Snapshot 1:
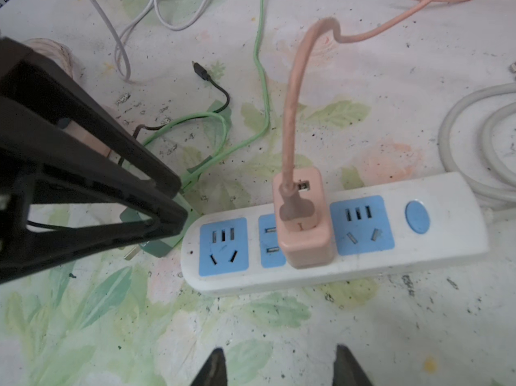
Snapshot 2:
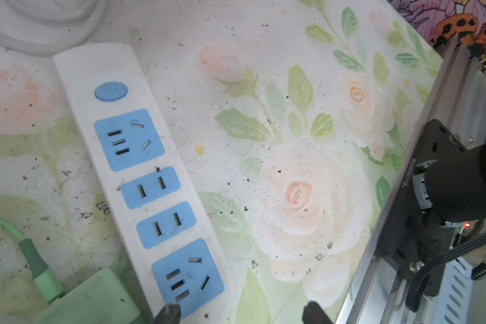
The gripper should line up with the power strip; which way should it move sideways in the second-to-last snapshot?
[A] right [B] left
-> [A]
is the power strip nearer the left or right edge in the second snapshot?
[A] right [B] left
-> [B]
